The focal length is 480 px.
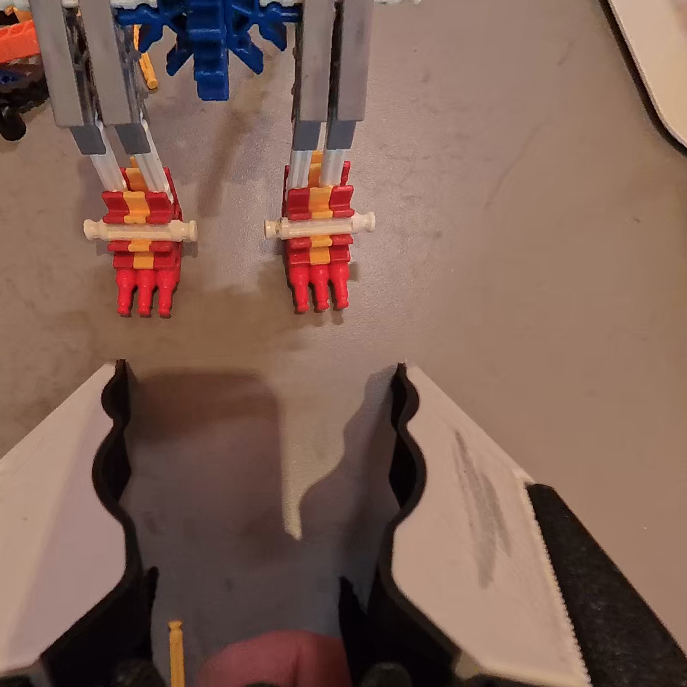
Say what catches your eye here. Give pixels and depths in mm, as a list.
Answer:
- thin yellow rod [175,662]: 114 mm

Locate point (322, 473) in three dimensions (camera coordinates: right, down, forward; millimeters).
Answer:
(-7, 40, 142)

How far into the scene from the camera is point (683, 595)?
0.485ft

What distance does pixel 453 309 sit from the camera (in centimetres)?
16.8

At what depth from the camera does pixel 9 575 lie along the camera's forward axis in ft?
0.195

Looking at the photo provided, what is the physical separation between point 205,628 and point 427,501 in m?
0.083

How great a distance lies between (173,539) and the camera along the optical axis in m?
0.128

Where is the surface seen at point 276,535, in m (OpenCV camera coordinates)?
(-0.020, 0.057, 0.134)

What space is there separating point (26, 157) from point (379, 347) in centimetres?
13.7

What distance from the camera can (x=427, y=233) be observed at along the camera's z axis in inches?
6.91

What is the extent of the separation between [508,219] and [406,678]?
6.16 inches

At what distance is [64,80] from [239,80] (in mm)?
93

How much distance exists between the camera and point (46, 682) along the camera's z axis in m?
0.049

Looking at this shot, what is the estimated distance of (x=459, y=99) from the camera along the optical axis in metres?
0.195

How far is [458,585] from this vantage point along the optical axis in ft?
0.230
